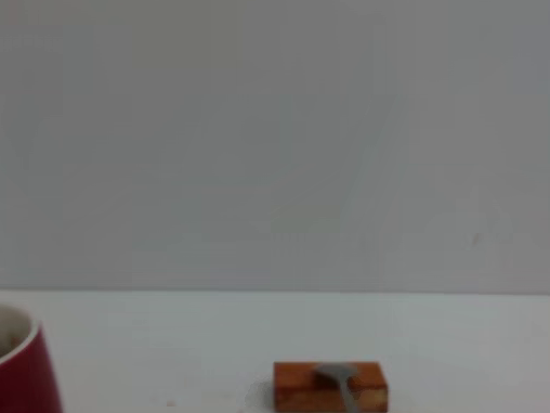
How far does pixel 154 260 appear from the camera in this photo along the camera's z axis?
0.51 m

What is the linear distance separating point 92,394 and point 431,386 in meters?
0.19

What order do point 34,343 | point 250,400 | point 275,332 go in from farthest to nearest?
point 275,332
point 250,400
point 34,343

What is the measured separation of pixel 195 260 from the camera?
50.6 cm

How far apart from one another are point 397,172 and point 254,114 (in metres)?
0.11

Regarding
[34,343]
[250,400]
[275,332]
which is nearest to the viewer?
[34,343]

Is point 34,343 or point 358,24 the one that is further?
point 358,24

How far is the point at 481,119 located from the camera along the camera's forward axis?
1.547 ft

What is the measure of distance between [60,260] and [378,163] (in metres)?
0.25

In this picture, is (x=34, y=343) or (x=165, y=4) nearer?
(x=34, y=343)

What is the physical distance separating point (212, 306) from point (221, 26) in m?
0.20

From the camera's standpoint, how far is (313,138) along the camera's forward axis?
0.47 metres

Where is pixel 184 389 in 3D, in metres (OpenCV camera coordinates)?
(-0.051, 0.104, 0.371)

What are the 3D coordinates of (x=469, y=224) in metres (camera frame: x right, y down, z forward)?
(0.147, 0.014, 0.497)

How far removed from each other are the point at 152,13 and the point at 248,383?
0.25 metres

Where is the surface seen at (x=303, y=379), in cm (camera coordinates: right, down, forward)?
(1.6, 9.4, 35.3)

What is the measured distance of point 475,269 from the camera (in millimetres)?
509

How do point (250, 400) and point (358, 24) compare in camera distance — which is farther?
point (358, 24)

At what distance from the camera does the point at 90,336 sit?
0.44 m

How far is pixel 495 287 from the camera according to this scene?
51.5cm

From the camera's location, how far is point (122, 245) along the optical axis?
0.50 m

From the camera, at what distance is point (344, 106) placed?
0.47 m

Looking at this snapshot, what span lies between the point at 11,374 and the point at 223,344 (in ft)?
0.72
